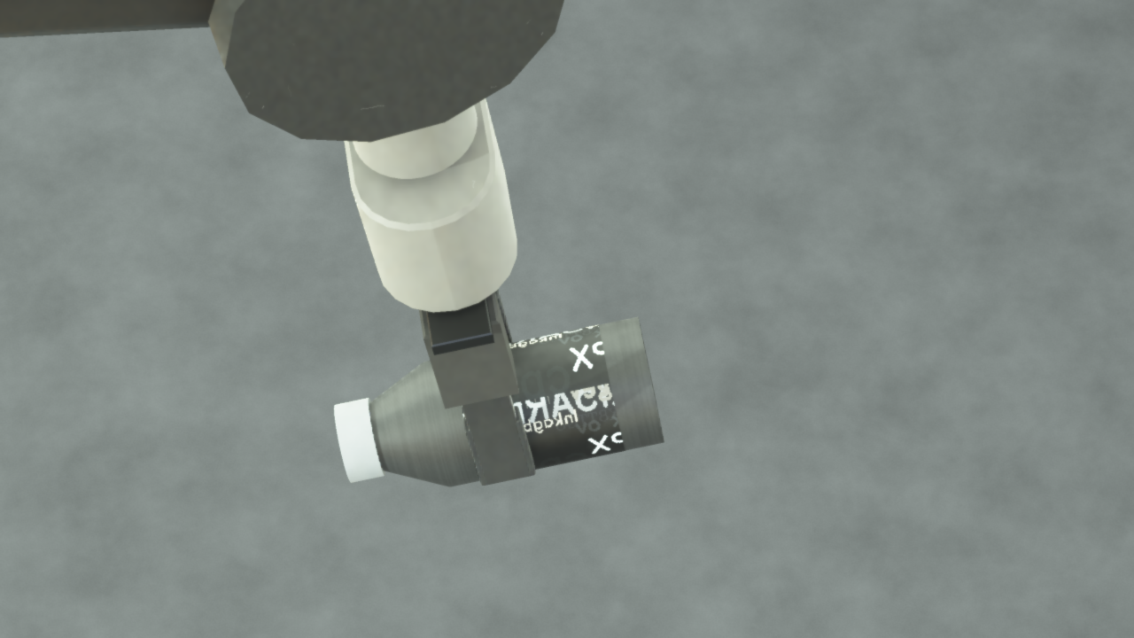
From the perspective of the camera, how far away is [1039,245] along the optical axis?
104.45 inches

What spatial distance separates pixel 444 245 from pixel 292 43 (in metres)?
0.147

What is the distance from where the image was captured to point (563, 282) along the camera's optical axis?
2.635 m

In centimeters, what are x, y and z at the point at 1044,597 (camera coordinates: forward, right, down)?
(247.5, 33.3, 19.4)

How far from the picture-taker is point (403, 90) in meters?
1.087

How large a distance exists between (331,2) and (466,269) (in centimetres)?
17.4

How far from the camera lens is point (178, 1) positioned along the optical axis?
1047mm

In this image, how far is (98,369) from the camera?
101.99 inches

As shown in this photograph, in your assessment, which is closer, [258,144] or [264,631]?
[264,631]

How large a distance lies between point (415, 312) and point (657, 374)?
0.611 feet

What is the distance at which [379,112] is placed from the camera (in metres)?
1.092

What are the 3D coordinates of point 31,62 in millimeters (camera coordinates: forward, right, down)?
(2760, -416, -199)

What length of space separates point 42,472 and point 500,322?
1364 millimetres

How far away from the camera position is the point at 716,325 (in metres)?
2.611

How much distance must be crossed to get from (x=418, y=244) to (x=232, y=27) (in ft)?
0.532

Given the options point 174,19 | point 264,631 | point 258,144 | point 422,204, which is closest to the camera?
point 174,19

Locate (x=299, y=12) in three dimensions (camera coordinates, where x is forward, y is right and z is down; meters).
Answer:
(1.043, -0.079, -0.090)

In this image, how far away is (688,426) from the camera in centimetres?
255.9

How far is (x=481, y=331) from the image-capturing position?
47.55 inches

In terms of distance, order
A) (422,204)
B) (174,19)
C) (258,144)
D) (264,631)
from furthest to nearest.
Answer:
(258,144) → (264,631) → (422,204) → (174,19)

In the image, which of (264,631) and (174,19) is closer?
(174,19)

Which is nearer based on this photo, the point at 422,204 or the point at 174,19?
the point at 174,19
